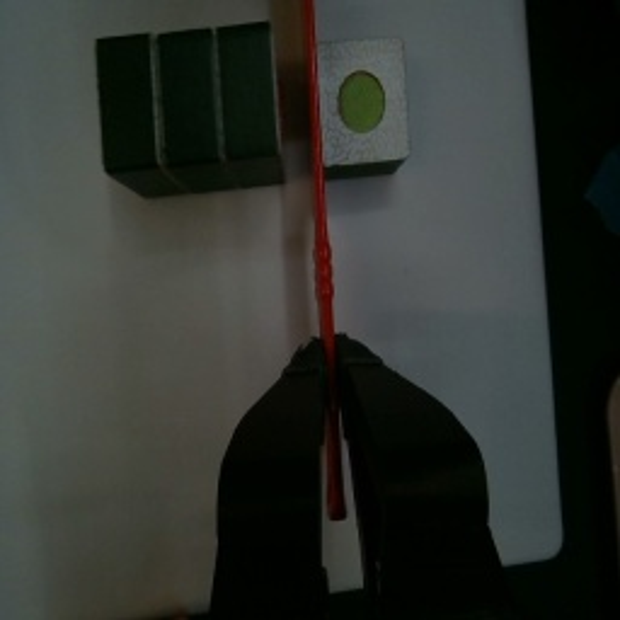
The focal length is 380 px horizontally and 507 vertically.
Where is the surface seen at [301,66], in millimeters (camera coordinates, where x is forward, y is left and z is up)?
(155, 5, 75)

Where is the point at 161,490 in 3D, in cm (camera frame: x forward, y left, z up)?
(16.1, 6.5, -5.8)

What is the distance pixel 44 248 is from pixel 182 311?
0.199 ft

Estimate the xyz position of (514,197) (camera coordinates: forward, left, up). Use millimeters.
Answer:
(160, -86, 36)

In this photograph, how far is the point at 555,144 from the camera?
6.29 inches

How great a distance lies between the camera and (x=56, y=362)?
15.8 cm

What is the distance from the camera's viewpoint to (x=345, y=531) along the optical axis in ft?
0.540

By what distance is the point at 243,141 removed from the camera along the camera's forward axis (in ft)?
0.396

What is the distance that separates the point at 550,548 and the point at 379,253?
12.5 centimetres

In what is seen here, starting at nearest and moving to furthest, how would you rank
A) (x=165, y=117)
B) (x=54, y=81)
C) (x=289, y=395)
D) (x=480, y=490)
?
1. (x=480, y=490)
2. (x=289, y=395)
3. (x=165, y=117)
4. (x=54, y=81)

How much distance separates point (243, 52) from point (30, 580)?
0.183 meters

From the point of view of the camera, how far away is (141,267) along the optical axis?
0.157 metres

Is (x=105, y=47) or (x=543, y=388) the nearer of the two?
(x=105, y=47)

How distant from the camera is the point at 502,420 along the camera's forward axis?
164 millimetres

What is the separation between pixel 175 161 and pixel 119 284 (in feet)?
0.193

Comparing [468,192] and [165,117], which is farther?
[468,192]

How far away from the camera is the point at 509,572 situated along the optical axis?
167mm

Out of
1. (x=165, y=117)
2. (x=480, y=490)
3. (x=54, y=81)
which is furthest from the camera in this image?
(x=54, y=81)

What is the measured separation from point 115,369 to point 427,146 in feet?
0.489

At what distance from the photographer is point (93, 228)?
156mm

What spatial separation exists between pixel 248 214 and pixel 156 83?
0.050 meters

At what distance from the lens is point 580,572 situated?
0.549ft

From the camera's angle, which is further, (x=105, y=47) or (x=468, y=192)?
(x=468, y=192)
